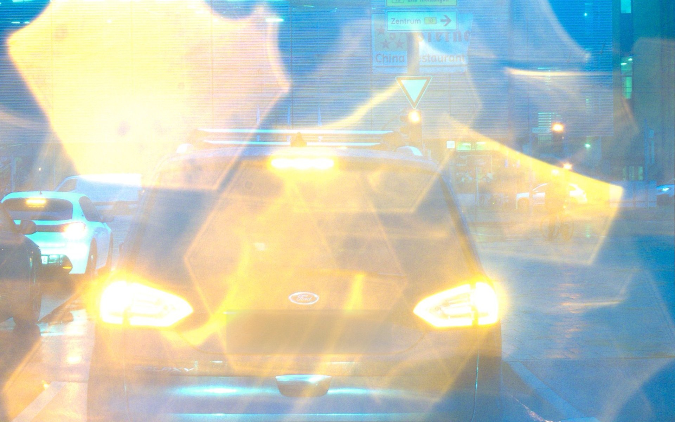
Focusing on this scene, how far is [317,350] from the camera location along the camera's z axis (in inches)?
185

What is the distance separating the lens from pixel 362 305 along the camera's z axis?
4.73m

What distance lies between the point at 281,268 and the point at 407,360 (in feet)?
2.01

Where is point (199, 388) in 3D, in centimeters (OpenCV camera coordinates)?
(-54, 71, 476)

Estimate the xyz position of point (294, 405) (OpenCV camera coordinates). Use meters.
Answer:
(-0.16, 0.77, 4.67)

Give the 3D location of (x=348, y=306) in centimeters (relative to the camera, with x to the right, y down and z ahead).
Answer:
(5, 39, 474)

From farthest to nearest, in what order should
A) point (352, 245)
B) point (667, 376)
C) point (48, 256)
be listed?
point (48, 256), point (667, 376), point (352, 245)

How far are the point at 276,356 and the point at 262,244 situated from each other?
17.1 inches

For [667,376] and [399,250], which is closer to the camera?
[399,250]

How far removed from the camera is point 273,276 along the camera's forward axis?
473cm

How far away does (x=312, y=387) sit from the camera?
15.3 ft

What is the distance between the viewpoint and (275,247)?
4716 millimetres

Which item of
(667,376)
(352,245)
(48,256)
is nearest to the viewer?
(352,245)

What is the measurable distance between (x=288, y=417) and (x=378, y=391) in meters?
0.36

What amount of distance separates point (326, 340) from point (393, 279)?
1.17ft

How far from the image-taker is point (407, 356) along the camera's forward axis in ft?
15.4

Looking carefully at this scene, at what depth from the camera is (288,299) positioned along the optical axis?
4.71m

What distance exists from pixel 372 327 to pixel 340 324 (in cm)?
13

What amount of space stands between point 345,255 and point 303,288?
21cm

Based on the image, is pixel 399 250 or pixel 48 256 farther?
pixel 48 256

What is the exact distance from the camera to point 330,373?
469cm

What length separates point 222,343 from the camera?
4679mm

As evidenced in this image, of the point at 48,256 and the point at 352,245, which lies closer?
the point at 352,245
